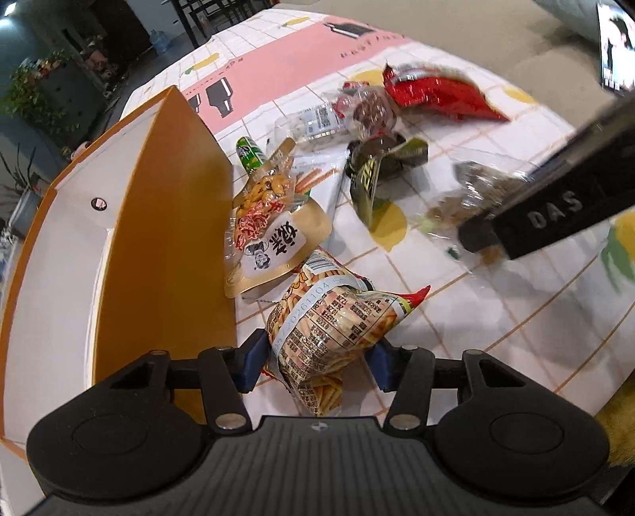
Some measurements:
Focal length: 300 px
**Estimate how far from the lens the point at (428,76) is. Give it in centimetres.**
About 20.8 centimetres

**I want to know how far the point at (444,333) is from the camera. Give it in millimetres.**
About 161 millimetres

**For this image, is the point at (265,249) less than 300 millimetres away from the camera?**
Yep

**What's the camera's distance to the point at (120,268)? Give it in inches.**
About 4.4 inches

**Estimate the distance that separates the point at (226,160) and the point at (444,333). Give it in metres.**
About 0.254 metres

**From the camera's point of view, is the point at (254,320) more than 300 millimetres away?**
Nope

